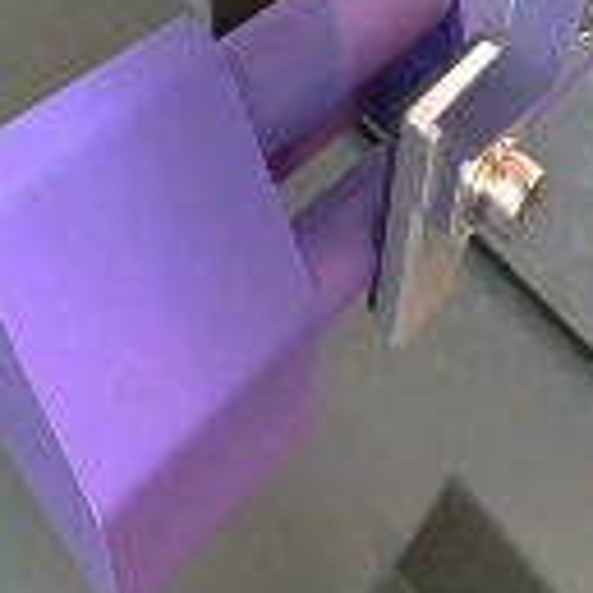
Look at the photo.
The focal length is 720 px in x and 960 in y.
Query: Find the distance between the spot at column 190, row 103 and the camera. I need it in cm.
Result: Approx. 11.4 cm.
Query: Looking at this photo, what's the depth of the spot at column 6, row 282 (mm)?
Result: Approx. 94 mm.
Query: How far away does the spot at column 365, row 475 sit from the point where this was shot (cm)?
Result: Approx. 34.7 cm.
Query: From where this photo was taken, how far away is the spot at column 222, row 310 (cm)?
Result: Approx. 11.2 cm.
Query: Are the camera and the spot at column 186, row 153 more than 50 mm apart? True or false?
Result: True.
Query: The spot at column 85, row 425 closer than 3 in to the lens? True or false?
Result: False.
